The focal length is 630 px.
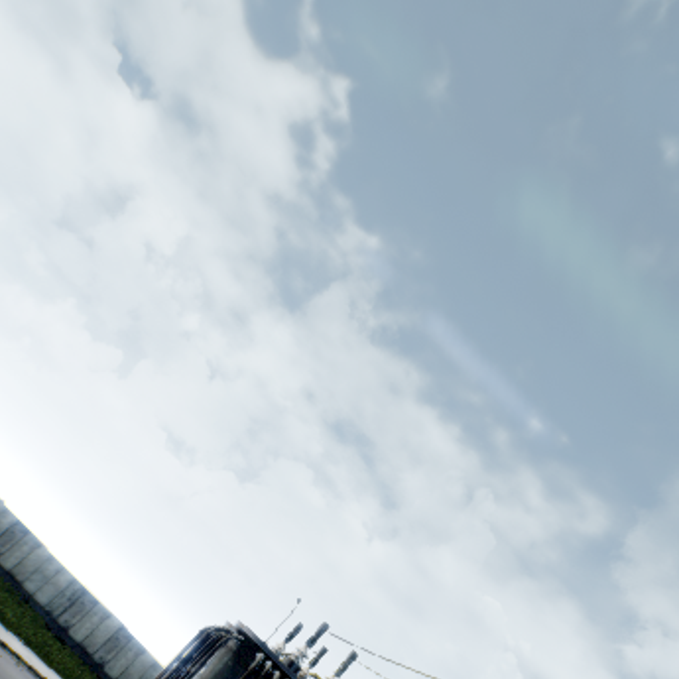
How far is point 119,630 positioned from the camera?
1799 inches

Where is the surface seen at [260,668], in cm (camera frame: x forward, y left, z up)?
(1031, 132, -561)

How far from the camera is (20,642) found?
33.4m

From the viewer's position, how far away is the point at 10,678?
27.3 metres

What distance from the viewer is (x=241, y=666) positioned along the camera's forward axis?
33.7ft

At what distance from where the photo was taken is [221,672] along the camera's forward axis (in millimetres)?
10217

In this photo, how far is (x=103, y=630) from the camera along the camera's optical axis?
45.5 meters

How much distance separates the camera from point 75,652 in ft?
146

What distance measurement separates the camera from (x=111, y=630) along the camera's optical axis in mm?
45616

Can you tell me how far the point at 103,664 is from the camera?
4458cm
